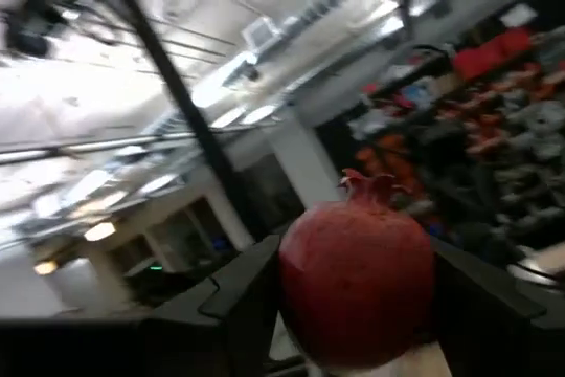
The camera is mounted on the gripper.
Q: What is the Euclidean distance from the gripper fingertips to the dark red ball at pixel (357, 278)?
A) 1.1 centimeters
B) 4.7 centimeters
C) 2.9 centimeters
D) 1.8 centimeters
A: C
